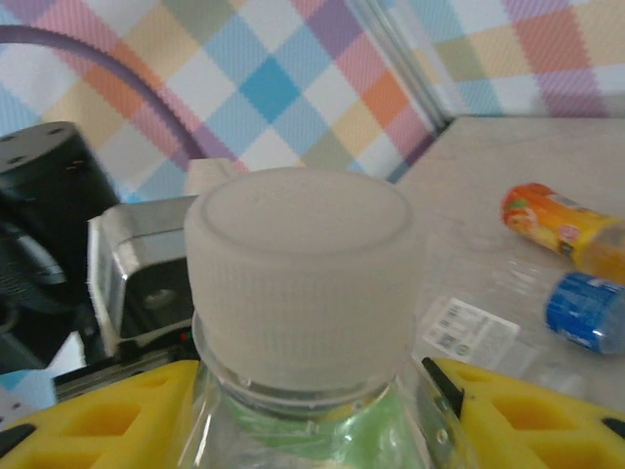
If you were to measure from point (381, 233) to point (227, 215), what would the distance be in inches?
1.10

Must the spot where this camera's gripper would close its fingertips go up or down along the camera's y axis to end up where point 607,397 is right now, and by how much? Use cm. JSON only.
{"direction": "down", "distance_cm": 10.3}

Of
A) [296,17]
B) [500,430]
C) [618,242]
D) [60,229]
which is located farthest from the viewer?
[296,17]

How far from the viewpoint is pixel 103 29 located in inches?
22.93

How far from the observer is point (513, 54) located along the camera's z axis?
0.576 metres

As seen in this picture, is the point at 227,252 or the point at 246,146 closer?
the point at 227,252

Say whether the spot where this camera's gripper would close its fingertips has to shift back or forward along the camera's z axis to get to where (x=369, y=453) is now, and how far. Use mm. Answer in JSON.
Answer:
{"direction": "back", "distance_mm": 23}

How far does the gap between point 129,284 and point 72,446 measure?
5.5 centimetres

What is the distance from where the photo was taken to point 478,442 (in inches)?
2.61

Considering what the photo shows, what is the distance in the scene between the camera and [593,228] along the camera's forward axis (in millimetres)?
366

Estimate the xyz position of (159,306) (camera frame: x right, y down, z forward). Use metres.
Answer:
(-0.047, 0.022, 0.122)

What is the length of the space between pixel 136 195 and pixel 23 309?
50.1cm

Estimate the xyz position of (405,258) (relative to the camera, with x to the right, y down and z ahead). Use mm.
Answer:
(17, 4, 65)

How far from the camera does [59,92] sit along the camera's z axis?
0.583m

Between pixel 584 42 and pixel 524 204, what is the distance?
234 millimetres

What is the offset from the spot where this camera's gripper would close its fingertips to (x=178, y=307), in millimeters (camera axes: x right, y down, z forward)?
(-45, -11, 35)

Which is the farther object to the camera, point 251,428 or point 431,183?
point 431,183

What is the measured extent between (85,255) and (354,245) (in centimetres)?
16.0

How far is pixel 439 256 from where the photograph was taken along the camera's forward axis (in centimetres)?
56.4

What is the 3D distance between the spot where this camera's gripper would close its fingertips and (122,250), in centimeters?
6.3

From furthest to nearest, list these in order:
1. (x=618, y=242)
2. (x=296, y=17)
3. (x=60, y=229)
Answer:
(x=296, y=17) → (x=618, y=242) → (x=60, y=229)

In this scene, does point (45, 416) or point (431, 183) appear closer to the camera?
point (45, 416)

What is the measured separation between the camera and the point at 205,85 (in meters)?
0.659

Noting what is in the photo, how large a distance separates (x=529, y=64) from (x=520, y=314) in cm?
38.3

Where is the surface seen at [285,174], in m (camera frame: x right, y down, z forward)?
(-0.005, -0.013, 0.084)

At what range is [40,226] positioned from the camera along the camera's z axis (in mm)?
161

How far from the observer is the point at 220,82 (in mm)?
666
